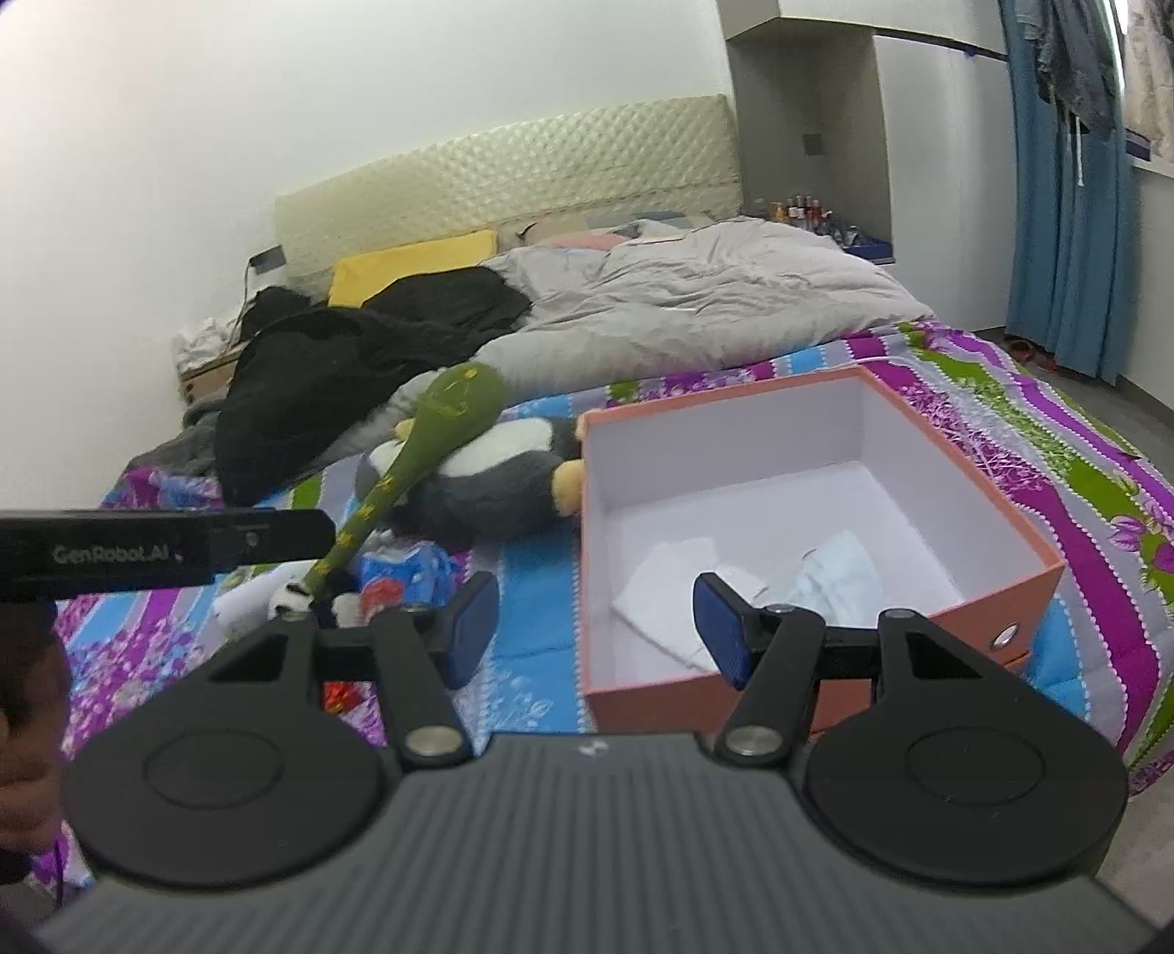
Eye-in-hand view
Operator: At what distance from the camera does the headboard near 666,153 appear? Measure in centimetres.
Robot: The headboard near 666,153 sits about 184.2 centimetres away.
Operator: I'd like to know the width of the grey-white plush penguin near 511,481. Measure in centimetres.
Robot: Maybe 11.0 centimetres.
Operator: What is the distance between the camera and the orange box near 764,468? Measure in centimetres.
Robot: Depth: 59.2 centimetres.
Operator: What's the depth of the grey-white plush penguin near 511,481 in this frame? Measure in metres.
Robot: The grey-white plush penguin near 511,481 sits about 0.519 metres away.
